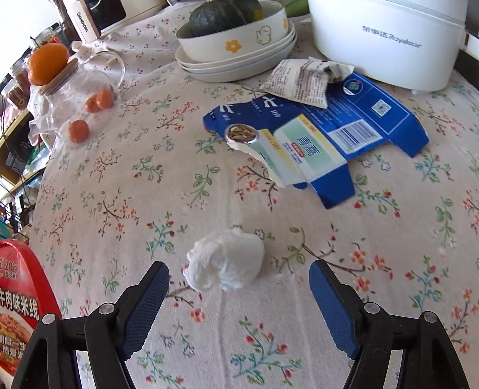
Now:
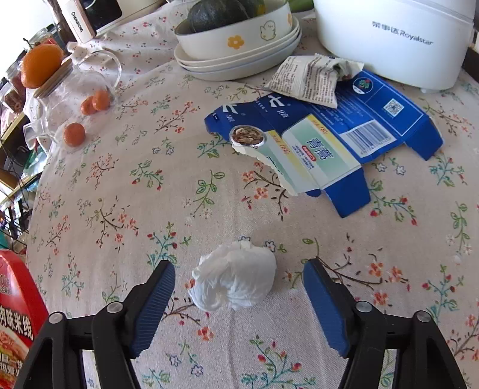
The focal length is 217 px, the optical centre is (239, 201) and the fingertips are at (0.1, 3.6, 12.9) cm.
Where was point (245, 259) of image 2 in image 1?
[235, 242]
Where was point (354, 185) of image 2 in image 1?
[339, 180]
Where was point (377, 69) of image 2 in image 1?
[368, 71]
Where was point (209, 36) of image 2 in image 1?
[208, 40]
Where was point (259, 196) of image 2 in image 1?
[251, 189]
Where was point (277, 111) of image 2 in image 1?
[270, 111]
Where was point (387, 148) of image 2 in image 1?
[373, 145]
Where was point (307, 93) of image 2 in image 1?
[299, 95]
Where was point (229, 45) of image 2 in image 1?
[227, 49]
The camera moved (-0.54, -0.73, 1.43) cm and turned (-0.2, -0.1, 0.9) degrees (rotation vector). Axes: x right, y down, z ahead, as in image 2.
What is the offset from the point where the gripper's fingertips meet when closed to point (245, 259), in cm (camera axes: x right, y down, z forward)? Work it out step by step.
Same point in image 1: (235, 242)
Lens distortion: small
Corrected for the turn = (235, 242) rotated by (0.2, 0.1, -0.9) degrees = (236, 241)
Parallax in y = 241 − 259 = -18 px
Pixels from centre = 241 − 201 = 40 px
Depth = (focal length × move down − pixels from centre × move ahead) / parallax = (217 × (-0.73) − 40 × 1.43) / (-18) = (-158.41 − 57.2) / (-18) = -215.61 / (-18) = 12.0 cm
Right of the camera = (x − centre x) × depth / focal length = (245 − 239) × 12.0 / 217 = 0.3 cm
Down from the camera = (y − centre y) × depth / focal length = (259 − 201) × 12.0 / 217 = 3.2 cm
Offset = (right, down, depth) − fingertips = (0.3, 3.2, 12.0) − (0.1, 3.6, 12.9) = (0.2, -0.4, -0.9) cm
Would closing now pinch that exact spot? yes
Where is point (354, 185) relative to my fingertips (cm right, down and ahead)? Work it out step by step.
Same point in image 1: (339, 180)
Lens distortion: too large to triangulate
Depth ≈ 14.1 cm
Right of the camera ≈ 8.2 cm
Down from the camera ≈ -1.1 cm
Offset = (right, down, depth) − fingertips = (8.2, -1.1, 14.1) − (0.1, 3.6, 12.9) = (8.1, -4.7, 1.2) cm
Would closing now pinch that exact spot? no
